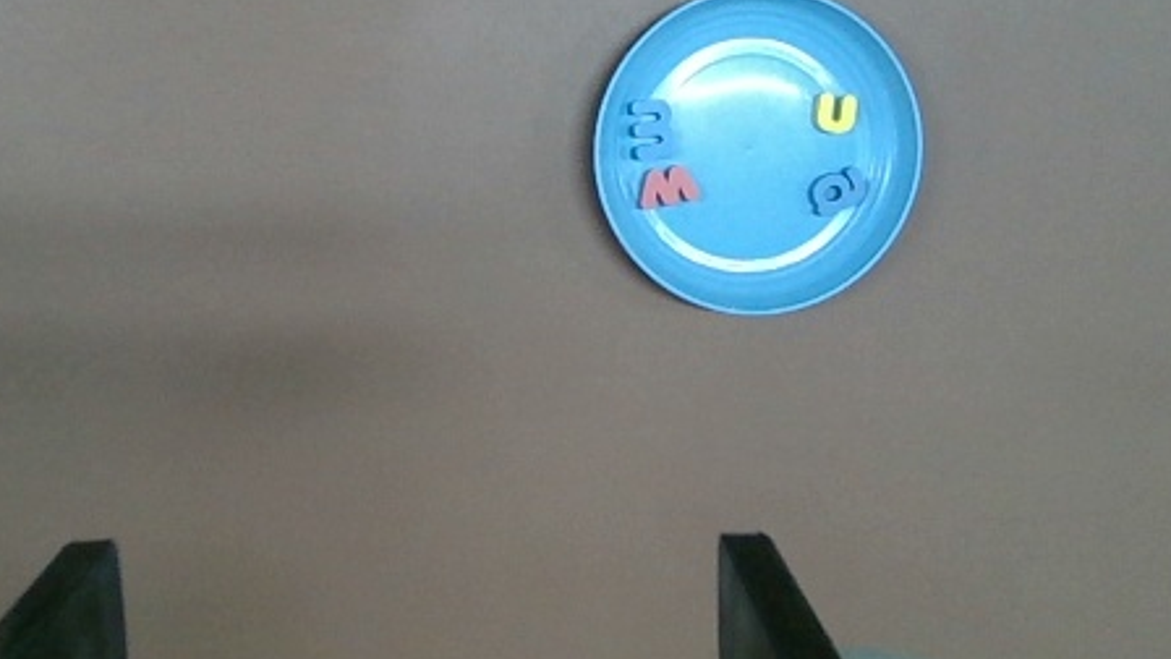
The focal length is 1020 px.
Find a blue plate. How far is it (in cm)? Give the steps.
Pixel: (759, 137)
Edges: (594, 150), (921, 150)
Size in the image = 921 - 594 = 327 px
True size ~ 19.6 cm
Depth = focal length * true size / size in the image = 1020 * 19.6 / 327 = 61.1 cm
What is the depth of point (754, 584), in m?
0.13
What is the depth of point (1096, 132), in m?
0.62
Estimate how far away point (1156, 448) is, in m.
0.64
